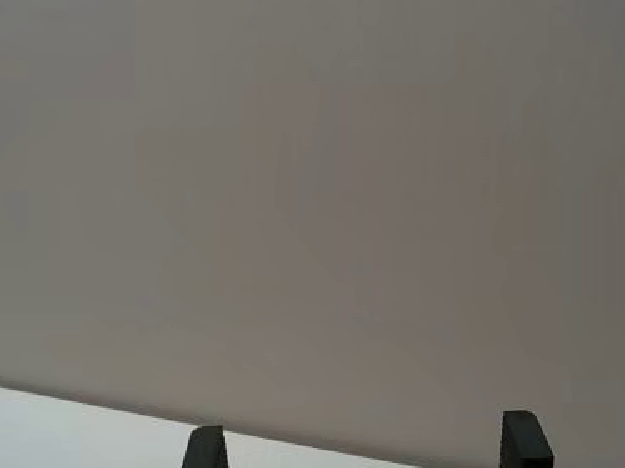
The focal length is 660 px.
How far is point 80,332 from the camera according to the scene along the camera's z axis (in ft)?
1.655

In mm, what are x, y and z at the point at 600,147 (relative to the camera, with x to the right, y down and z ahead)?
(160, -48, 356)

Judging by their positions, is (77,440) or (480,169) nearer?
(480,169)

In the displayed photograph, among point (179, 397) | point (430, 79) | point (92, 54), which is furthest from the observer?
point (179, 397)

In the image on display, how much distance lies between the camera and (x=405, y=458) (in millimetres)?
448

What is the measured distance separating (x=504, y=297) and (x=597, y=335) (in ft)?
0.198

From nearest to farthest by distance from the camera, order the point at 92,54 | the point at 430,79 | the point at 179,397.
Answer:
the point at 430,79 < the point at 92,54 < the point at 179,397

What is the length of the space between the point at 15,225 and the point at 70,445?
166 millimetres

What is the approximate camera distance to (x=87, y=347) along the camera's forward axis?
0.507 metres

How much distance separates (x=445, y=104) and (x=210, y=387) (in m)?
0.263

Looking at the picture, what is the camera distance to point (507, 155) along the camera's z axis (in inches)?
14.67

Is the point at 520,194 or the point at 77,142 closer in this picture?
the point at 520,194

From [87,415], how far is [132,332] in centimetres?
7.3

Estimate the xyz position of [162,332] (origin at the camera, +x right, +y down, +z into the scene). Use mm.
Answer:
(-109, 72, 482)

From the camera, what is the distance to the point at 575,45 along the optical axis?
1.134 feet

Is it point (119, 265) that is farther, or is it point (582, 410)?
point (119, 265)

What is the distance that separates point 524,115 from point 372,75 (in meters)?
0.090

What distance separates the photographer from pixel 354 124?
39.5cm

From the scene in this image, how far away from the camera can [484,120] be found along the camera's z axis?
37.1cm

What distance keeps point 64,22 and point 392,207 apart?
9.51 inches

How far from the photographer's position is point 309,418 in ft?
1.521

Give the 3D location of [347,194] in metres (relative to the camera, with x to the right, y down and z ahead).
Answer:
(0.022, -0.024, 0.408)

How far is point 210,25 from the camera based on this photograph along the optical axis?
406 mm
